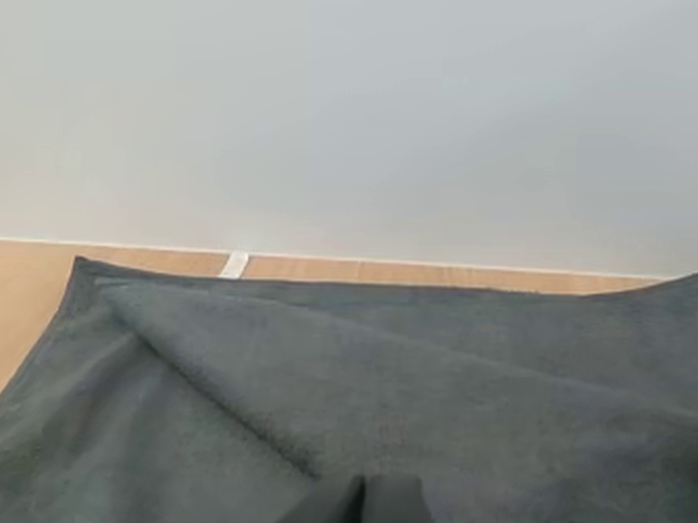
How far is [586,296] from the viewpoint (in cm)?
44.7

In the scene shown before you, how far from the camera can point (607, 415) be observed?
0.35 metres

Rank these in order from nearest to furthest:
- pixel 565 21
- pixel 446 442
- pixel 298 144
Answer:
1. pixel 446 442
2. pixel 565 21
3. pixel 298 144

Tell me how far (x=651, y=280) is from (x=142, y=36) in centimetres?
32.1

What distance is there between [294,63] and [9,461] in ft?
0.80

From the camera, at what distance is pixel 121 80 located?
471 millimetres

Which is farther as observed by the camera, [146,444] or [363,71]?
[363,71]

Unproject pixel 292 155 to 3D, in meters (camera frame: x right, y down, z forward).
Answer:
(-0.031, -0.060, 0.476)

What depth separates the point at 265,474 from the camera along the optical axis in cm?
32.9

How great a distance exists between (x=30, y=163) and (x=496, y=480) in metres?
0.34

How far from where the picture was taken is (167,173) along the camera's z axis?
495 millimetres

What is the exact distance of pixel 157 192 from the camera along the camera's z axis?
50.1 cm

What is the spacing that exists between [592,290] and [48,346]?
29.5 cm

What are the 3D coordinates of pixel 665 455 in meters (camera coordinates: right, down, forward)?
(0.134, 0.082, 0.327)

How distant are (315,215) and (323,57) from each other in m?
0.10

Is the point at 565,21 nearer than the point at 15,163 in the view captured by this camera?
Yes

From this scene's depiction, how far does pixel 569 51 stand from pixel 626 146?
0.06 m

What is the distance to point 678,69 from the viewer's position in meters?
0.42

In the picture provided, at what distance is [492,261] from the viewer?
48.7cm

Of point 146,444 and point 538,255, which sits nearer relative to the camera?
point 146,444

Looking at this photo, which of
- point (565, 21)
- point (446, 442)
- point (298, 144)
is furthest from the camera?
point (298, 144)

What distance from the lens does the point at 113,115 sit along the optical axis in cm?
48.3

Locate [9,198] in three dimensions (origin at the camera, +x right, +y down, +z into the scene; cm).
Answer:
(-20.2, -3.7, 51.9)
